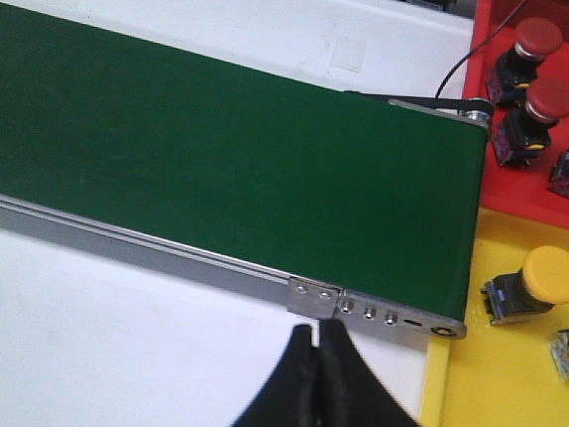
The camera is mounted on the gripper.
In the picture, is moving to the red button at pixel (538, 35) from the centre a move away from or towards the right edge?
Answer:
towards
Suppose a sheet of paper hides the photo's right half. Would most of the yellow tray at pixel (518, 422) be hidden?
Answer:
yes
